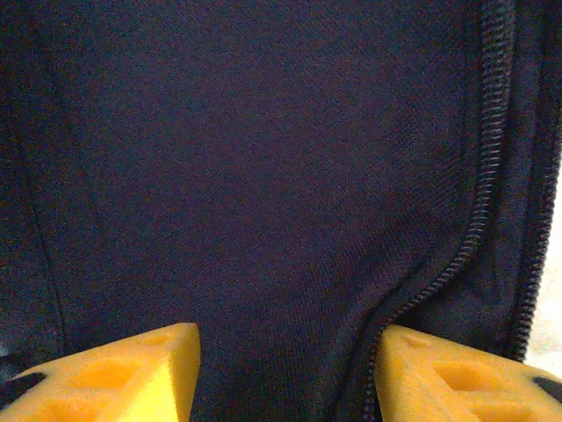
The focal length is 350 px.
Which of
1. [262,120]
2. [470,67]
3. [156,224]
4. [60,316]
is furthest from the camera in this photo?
[60,316]

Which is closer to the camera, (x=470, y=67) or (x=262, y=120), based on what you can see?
(x=470, y=67)

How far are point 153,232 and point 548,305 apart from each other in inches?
6.75

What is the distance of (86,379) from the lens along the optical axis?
6.8 cm

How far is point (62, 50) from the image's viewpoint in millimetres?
119

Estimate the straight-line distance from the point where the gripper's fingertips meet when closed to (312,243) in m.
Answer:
0.025

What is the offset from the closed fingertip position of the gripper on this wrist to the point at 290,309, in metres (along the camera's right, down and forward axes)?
(0.002, 0.002, 0.016)

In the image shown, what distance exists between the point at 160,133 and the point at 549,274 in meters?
0.169

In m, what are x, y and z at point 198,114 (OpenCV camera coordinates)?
(-0.027, -0.031, 0.112)

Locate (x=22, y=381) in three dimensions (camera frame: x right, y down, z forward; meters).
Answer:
(-0.047, 0.031, 0.062)

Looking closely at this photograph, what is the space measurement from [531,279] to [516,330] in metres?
0.013

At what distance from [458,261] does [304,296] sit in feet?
0.152

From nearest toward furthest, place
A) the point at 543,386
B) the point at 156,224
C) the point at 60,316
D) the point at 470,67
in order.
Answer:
the point at 543,386 < the point at 470,67 < the point at 156,224 < the point at 60,316

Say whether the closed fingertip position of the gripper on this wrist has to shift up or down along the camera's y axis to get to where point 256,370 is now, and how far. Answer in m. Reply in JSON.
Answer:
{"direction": "down", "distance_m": 0.025}

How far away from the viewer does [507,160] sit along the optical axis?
80 mm

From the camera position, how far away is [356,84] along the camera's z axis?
3.66 inches

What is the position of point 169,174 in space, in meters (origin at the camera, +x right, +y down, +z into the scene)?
(-0.039, -0.013, 0.121)

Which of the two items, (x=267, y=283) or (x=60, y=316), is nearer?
(x=267, y=283)

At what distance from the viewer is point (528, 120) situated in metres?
0.077

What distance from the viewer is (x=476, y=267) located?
86 millimetres

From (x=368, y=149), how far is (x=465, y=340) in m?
0.056

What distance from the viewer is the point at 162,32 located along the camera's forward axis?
0.108 metres

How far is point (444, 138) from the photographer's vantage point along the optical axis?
0.087 m

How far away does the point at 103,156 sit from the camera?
126 millimetres

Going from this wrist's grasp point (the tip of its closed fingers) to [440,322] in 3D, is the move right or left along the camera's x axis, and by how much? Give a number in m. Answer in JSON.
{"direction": "right", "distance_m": 0.041}

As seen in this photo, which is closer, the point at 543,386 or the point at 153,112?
the point at 543,386
